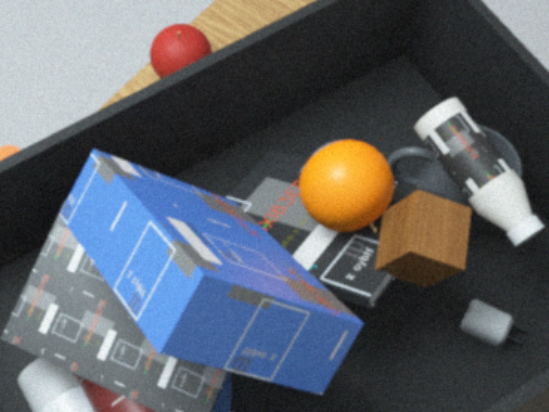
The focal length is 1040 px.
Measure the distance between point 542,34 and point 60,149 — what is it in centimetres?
130.0

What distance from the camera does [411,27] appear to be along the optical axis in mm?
1107

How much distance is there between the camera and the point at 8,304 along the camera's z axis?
39.79 inches

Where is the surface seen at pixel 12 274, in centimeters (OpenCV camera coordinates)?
(-26.1, 6.9, 102.5)

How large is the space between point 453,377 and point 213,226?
0.31 m

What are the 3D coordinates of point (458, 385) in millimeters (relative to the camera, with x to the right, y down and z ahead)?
(168, 164, 989)

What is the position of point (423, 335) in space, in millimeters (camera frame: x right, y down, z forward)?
(139, 121, 1010)

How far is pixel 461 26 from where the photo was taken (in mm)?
1015

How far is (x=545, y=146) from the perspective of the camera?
1.00 meters

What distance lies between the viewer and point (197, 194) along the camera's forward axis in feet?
2.89

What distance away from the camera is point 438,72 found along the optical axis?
110.6cm

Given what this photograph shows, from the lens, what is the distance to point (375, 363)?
996 millimetres

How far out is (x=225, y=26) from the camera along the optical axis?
1172mm

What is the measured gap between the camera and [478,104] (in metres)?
1.07
